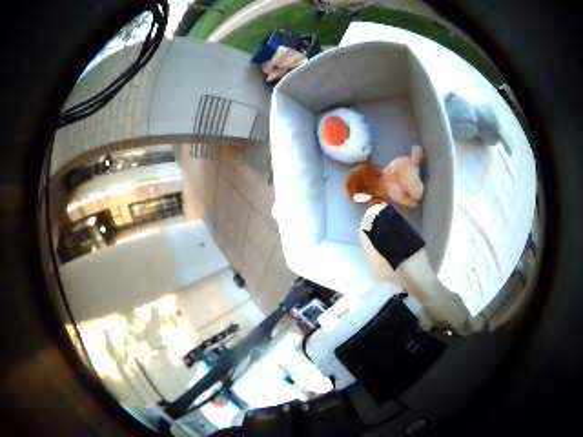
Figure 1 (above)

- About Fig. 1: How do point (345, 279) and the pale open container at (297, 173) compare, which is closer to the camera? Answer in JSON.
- {"result": "point (345, 279)"}
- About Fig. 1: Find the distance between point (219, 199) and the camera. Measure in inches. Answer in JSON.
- {"result_in": 103.9}
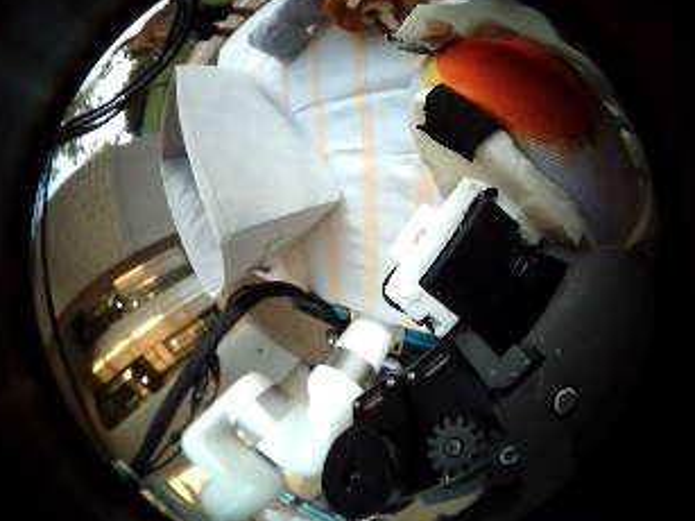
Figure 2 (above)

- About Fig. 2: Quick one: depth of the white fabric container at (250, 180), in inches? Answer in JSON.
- {"result_in": 4.8}
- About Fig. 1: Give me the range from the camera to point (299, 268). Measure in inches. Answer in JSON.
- {"result_in": 9.6}
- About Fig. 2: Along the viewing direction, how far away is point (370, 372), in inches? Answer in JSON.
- {"result_in": 9.8}
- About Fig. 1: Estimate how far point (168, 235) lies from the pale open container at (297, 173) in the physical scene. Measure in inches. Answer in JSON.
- {"result_in": 179.2}
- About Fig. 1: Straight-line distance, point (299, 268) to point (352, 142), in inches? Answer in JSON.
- {"result_in": 9.6}
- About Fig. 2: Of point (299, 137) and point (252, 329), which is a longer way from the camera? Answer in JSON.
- {"result": "point (252, 329)"}
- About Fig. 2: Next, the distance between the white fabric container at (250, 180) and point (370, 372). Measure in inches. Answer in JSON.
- {"result_in": 11.9}
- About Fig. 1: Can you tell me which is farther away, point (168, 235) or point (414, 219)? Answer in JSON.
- {"result": "point (168, 235)"}
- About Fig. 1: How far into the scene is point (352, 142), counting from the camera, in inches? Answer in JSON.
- {"result_in": 8.4}
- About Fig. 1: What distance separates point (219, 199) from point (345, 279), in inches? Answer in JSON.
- {"result_in": 114.3}
